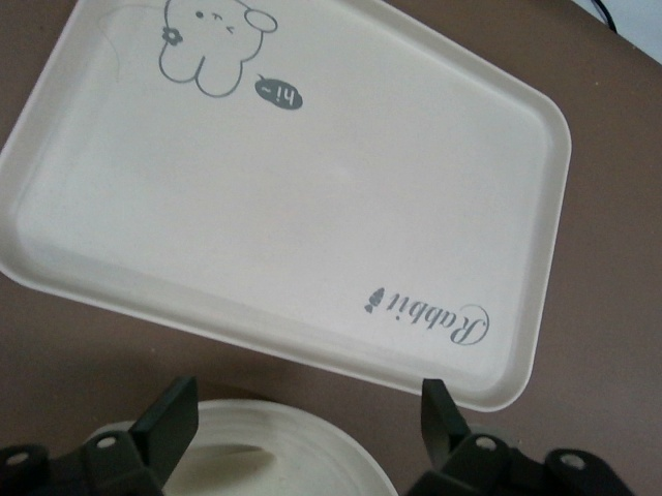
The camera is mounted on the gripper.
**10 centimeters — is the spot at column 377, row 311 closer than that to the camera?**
no

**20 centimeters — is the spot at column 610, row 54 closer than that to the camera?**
no

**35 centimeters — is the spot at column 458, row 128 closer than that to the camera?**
yes

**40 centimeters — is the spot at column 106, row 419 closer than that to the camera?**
yes

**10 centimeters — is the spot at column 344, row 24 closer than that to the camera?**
no

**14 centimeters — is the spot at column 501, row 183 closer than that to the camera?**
no

